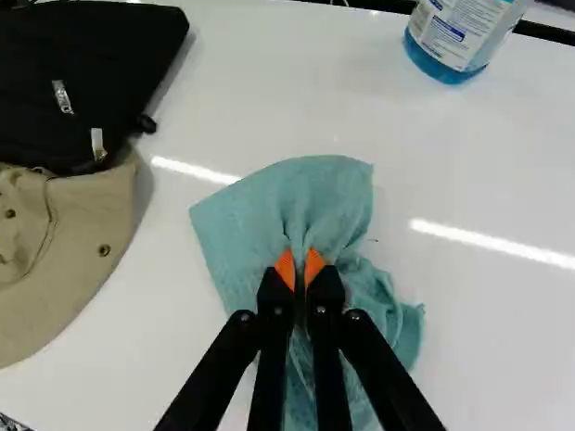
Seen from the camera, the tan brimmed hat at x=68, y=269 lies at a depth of 8.8 inches.
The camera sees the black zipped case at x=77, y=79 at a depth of 10.1 inches.
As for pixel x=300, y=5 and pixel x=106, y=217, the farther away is pixel x=300, y=5.
